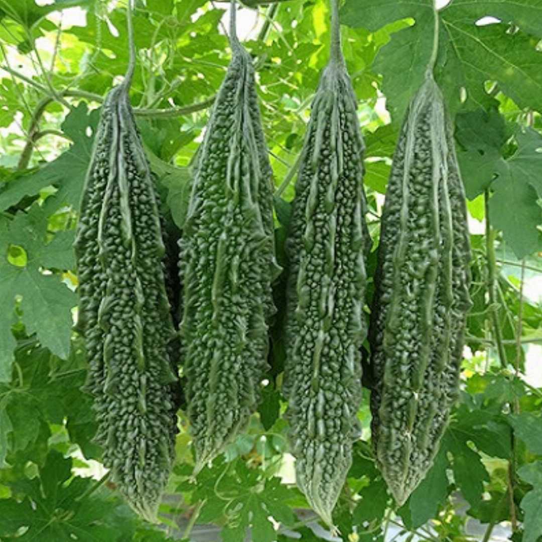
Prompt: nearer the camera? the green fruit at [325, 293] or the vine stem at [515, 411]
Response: The green fruit, by the look of it.

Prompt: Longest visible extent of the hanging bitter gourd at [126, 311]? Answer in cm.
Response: It's 26.3 cm long.

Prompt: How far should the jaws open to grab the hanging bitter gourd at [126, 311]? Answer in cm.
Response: It's about 5.5 cm across.

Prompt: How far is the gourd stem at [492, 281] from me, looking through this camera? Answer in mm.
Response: Around 1102 mm.

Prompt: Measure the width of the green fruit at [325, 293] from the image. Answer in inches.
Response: Around 1.7 in, I'd say.

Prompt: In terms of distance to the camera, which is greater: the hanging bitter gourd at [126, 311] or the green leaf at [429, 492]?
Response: The farther one is the green leaf.

